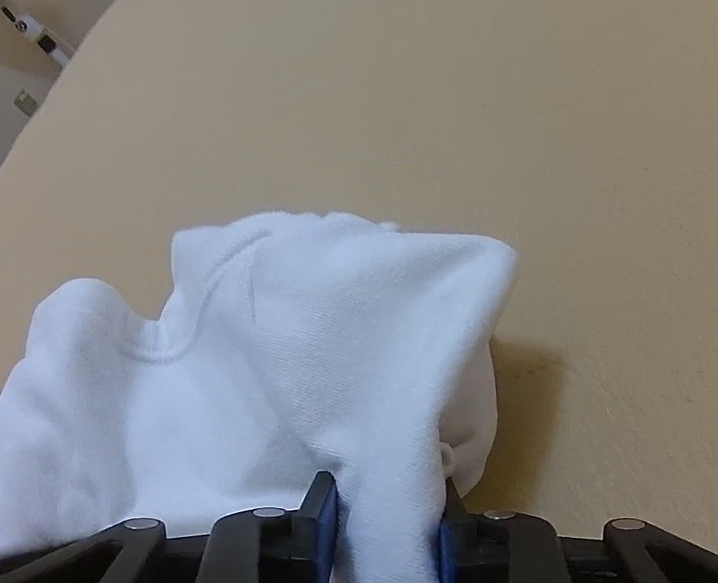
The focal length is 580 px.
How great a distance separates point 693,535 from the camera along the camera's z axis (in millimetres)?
149

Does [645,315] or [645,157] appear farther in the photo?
[645,157]

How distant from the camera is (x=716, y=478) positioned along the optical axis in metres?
0.15

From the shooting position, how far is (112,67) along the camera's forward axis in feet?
2.65

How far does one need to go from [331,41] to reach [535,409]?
0.36 metres

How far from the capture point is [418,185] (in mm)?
300

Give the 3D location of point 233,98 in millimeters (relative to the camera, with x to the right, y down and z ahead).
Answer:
(-109, -168, 479)

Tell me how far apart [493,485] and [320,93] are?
0.31m

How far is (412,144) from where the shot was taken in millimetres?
321

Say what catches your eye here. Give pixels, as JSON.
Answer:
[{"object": "garment", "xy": [234, 388]}]

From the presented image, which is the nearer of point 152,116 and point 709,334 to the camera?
point 709,334

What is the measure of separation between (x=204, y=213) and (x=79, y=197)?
9.67 inches

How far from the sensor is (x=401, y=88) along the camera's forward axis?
0.36 metres

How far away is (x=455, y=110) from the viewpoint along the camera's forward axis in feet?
1.05

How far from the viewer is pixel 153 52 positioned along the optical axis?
718 mm

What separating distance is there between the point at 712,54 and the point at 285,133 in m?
0.28

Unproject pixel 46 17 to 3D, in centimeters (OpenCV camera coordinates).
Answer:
(-120.2, -107.7, 182.8)

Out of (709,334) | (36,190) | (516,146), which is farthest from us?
(36,190)
